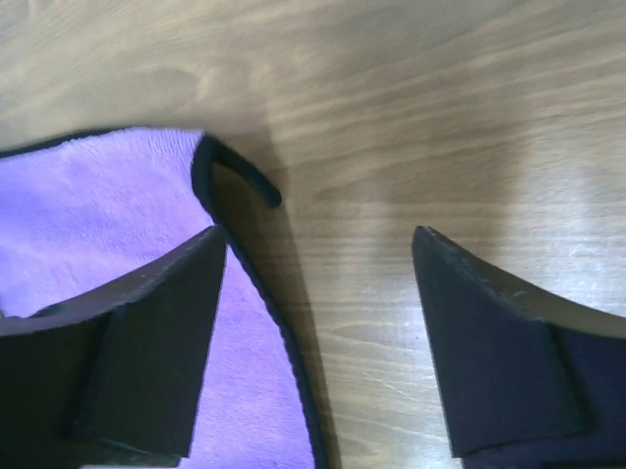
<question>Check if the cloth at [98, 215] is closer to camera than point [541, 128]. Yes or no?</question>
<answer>no</answer>
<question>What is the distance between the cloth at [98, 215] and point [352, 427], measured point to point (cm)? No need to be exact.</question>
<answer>about 22 cm</answer>
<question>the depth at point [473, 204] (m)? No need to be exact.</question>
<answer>about 0.18 m</answer>
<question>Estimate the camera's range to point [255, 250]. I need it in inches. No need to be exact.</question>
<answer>about 9 in</answer>
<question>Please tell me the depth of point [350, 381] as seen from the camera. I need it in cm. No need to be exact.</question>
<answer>about 21 cm</answer>
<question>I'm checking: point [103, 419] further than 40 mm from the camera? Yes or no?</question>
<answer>yes</answer>
